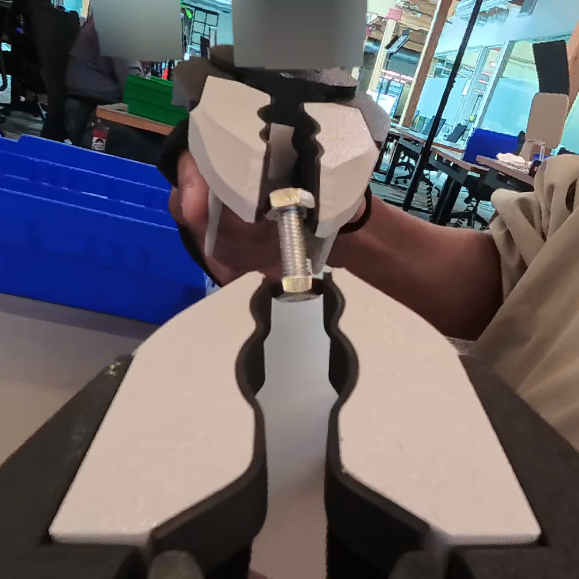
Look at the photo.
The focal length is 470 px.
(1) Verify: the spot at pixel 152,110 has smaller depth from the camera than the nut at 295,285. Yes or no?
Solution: no
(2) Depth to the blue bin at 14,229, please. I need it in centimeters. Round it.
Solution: about 40 centimeters
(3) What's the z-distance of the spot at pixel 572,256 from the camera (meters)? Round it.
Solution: about 0.35 meters
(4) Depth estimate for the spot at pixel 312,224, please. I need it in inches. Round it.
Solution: about 6 inches
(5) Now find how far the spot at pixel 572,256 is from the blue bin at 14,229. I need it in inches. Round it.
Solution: about 18 inches
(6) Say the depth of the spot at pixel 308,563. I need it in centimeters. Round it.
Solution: about 26 centimeters
